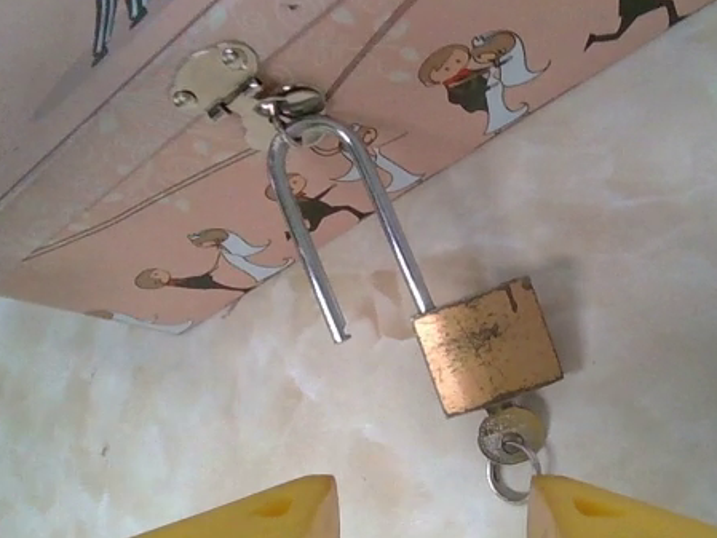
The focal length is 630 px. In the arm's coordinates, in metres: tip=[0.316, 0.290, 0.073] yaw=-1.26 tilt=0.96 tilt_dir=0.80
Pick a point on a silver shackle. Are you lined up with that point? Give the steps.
Silver shackle: pixel (293, 136)
Spot straight below the gripper: (586, 506)
Error right in the image ≈ -0.043 m
Error up in the image ≈ 0.082 m
Image right, in the arm's axes = (cos(yaw), sin(yaw)) = (cos(-1.26), sin(-1.26)) = (0.306, -0.952)
Image up, in the arm's axes = (-sin(yaw), cos(yaw)) = (0.952, 0.306)
Move = error right * image right + error up * image up = -0.043 * (0.306, -0.952) + 0.082 * (0.952, 0.306) = (0.065, 0.066) m
Goal = tip + move = (0.316, 0.290) + (0.065, 0.066) = (0.381, 0.356) m
Length of the move = sqrt(0.065^2 + 0.066^2) = 0.093 m
Lined up (within 0.02 m)? 0.093 >= 0.02, so no
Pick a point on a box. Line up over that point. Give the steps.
Box: pixel (441, 7)
Spot straight below the gripper: (586, 506)
Error right in the image ≈ -0.001 m
Error up in the image ≈ 0.100 m
Image right, in the arm's axes = (cos(yaw), sin(yaw)) = (cos(-1.26), sin(-1.26)) = (0.306, -0.952)
Image up, in the arm's axes = (-sin(yaw), cos(yaw)) = (0.952, 0.306)
Move = error right * image right + error up * image up = -0.001 * (0.306, -0.952) + 0.100 * (0.952, 0.306) = (0.095, 0.032) m
Goal = tip + move = (0.316, 0.290) + (0.095, 0.032) = (0.411, 0.322) m
Length of the move = sqrt(0.095^2 + 0.032^2) = 0.100 m
Already lined up (within 0.02 m)? 0.100 >= 0.02, so no
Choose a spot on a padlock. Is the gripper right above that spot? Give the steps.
Padlock: pixel (487, 344)
Spot straight below the gripper: (586, 506)
Error right in the image ≈ -0.012 m
Error up in the image ≈ 0.034 m
Image right, in the arm's axes = (cos(yaw), sin(yaw)) = (cos(-1.26), sin(-1.26)) = (0.306, -0.952)
Image up, in the arm's axes = (-sin(yaw), cos(yaw)) = (0.952, 0.306)
Move = error right * image right + error up * image up = -0.012 * (0.306, -0.952) + 0.034 * (0.952, 0.306) = (0.029, 0.022) m
Goal = tip + move = (0.316, 0.290) + (0.029, 0.022) = (0.345, 0.312) m
Length of the move = sqrt(0.029^2 + 0.022^2) = 0.036 m
Lined up (within 0.02 m)? 0.036 >= 0.02, so no
